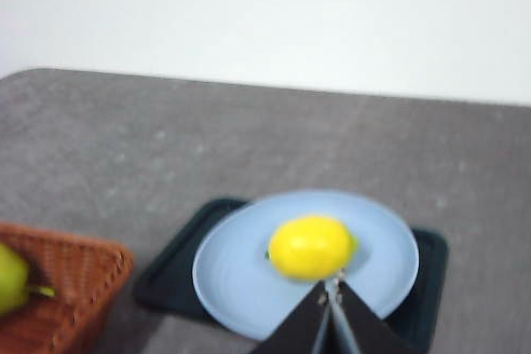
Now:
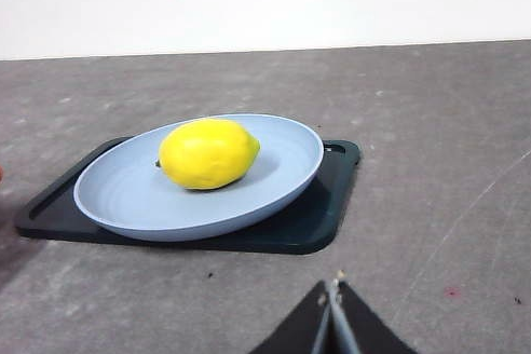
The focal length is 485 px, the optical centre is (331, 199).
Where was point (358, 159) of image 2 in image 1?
[446, 255]
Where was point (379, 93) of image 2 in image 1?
[462, 167]
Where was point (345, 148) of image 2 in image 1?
[434, 242]
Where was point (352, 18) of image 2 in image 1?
[436, 72]
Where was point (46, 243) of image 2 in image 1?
[164, 318]
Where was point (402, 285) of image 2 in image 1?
out of view
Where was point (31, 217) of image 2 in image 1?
[149, 286]
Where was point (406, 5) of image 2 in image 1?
[493, 66]
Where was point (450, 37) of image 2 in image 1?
out of view
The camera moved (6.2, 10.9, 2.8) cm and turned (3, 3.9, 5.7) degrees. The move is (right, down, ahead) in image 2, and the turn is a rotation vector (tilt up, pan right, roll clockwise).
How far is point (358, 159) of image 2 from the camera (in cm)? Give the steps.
In image 1: (446, 255)
Lens distortion: small
With the camera's turn undone = (446, 255) rotated by (-3, -3.9, -5.7) degrees = (419, 270)
Shift in y = 270 − 159 = 111 px
Pixels from centre = 270 − 199 = 71 px
Depth = (focal length × move down − pixels from centre × move ahead) ÷ shift = (485 × 10.9 − 71 × 2.8) ÷ 111 = (5286.5 − 198.8) ÷ 111 = 5087.7 ÷ 111 = 45.8 cm
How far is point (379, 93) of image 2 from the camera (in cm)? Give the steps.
In image 1: (462, 167)
Lens distortion: small
With the camera's turn undone = (462, 167) rotated by (-3, -3.9, -5.7) degrees = (424, 182)
Shift in y = 182 − 93 = 89 px
Pixels from centre = 182 − 199 = -17 px
Depth = (focal length × move down − pixels from centre × move ahead) ÷ shift = (485 × 10.9 − (-17) × 2.8) ÷ 89 = (5286.5 − (-47.6)) ÷ 89 = 5334.1 ÷ 89 = 59.9 cm
